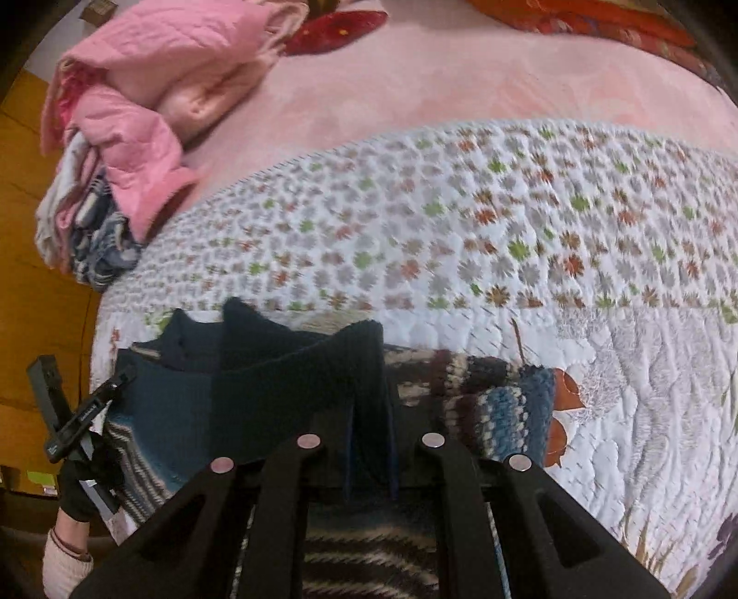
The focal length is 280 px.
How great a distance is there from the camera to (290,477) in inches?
2.37

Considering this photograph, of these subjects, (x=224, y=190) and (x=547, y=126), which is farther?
(x=224, y=190)

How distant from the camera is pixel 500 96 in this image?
0.583 ft

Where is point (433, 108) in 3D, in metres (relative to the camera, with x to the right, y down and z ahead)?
(0.059, -0.186, 0.202)

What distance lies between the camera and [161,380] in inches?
8.51

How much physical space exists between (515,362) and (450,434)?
0.06m

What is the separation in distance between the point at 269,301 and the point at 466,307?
0.14 m

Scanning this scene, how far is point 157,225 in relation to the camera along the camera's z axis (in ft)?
1.22

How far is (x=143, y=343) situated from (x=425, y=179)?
1.234ft

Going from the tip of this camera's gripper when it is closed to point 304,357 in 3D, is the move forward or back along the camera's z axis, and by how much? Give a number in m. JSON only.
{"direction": "forward", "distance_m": 0.023}

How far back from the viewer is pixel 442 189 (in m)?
0.18

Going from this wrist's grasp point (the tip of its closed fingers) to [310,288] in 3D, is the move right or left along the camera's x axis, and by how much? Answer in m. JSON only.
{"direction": "left", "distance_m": 0.043}

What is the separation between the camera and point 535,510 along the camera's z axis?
4.6 centimetres

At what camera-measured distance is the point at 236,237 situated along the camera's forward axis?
0.25 meters

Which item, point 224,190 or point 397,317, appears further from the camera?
point 224,190

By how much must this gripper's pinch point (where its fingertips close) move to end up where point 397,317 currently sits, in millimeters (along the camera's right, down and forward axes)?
(16, -34, 37)

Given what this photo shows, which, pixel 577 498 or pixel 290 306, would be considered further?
pixel 290 306

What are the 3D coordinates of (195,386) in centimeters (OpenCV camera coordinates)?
(-14.0, 5.9, 19.2)

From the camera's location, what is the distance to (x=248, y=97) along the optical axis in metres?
0.41

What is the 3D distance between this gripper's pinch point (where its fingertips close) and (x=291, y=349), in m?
0.06

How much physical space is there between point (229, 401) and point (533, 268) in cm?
21.1

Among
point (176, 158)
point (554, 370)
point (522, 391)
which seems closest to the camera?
point (522, 391)

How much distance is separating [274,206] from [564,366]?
10.09 inches

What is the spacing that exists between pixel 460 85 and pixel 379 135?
0.343 ft

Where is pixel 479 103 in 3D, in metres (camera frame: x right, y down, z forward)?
(0.097, -0.186, 0.184)

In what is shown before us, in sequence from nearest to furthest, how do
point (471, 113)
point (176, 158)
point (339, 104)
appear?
point (471, 113)
point (339, 104)
point (176, 158)

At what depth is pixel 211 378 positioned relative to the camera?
187 mm
